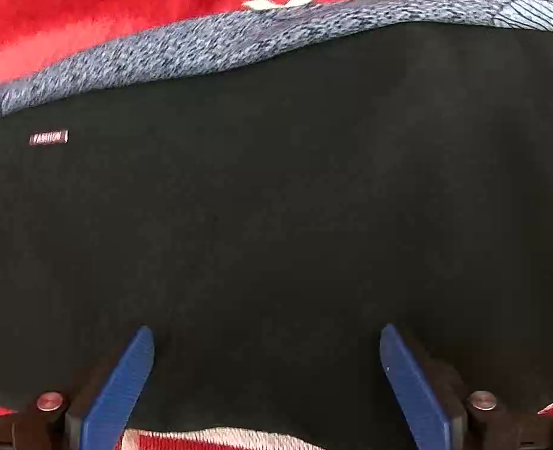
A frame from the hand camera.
How distant is the spot at (342, 334) from the black pants located at (263, 209)? I need it in mm.
55

Camera-to-grey-blue patterned waistband located at (292, 29) range? I need it in mm.
164

Tell me how far into the scene the spot at (57, 287) sits, measured from the camera. I need it in mm.
137

Compute the depth of the black pants located at (263, 209) in camera coordinates. I need it in mm.
141

From where this photo was taken, how far away is the spot at (355, 433)? I need it in mm.
115

Camera distance of the spot at (118, 245)? I need it in mm.
143

Depth-wise, which is further back, the spot at (324, 128) or the spot at (487, 281)?
spot at (324, 128)

